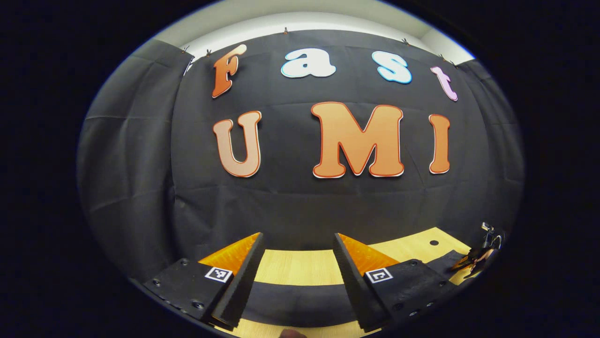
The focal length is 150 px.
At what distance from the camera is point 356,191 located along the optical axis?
0.572 meters

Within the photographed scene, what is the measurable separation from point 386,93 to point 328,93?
261 mm

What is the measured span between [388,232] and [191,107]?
1.320 metres

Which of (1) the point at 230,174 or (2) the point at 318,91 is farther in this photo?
(1) the point at 230,174

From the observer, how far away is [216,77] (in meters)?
0.590

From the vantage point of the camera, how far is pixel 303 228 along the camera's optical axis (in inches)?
25.18

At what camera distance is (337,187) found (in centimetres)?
58.2

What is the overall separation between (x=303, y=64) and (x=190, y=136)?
28.26 inches

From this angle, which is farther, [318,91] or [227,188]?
[227,188]

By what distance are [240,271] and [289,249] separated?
70.8cm

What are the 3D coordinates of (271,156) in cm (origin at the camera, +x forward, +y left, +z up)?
(60.6, 11.5, 7.2)

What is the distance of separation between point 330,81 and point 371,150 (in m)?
0.367

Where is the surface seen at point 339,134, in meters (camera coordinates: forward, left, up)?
(0.538, -0.152, 0.163)

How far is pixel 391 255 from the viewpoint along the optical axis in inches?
19.95

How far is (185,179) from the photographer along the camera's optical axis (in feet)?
2.226

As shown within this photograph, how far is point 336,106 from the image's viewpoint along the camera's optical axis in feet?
1.712

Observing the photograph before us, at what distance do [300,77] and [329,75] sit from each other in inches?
4.98

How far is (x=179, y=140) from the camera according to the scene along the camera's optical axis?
0.658 metres

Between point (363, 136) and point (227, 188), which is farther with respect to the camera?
point (227, 188)

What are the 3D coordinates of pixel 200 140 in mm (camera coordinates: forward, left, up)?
(650, 515, 187)

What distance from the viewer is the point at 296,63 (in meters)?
0.521
